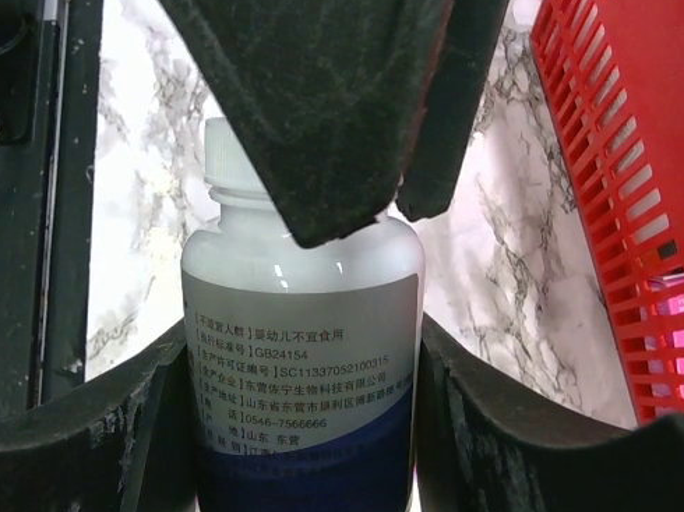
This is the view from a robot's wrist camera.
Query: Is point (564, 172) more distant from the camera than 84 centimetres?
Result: No
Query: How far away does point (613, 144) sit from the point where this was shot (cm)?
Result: 34.2 centimetres
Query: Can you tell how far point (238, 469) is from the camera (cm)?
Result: 10.4 centimetres
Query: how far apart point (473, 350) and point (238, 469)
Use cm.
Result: 30.0 centimetres
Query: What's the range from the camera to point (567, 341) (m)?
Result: 0.386 metres
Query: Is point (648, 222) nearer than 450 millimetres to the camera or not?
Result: Yes
